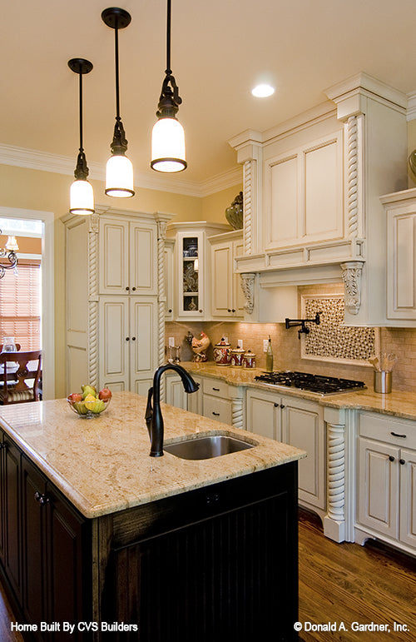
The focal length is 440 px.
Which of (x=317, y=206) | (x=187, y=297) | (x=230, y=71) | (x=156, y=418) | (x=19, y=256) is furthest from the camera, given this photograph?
(x=19, y=256)

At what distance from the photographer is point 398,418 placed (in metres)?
2.57

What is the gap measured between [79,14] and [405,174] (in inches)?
91.3

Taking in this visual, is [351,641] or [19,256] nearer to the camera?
[351,641]

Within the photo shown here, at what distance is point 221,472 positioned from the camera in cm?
162

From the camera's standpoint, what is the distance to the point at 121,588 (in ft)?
4.54

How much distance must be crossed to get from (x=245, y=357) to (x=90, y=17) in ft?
9.93

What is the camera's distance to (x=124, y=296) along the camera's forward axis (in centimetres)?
415

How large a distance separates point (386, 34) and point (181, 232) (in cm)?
268

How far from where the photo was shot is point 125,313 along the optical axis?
415 cm

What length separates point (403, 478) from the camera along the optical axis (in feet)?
8.38

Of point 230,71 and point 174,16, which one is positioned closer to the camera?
point 174,16

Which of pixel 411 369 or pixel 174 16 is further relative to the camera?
pixel 411 369

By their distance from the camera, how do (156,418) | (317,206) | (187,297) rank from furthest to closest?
(187,297)
(317,206)
(156,418)

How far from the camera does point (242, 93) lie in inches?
118

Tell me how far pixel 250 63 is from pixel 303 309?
6.47 feet

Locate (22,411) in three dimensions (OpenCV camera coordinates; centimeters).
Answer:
(-109, 54, 258)

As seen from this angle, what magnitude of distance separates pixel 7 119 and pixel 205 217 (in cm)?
240

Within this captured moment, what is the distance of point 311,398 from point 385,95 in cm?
211

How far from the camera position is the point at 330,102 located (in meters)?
3.10

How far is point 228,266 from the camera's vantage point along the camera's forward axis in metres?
4.43

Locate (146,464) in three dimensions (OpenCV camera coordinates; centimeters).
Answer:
(-24, 56, 171)

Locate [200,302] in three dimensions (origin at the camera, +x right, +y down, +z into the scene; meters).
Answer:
(-0.08, -0.20, 4.66)
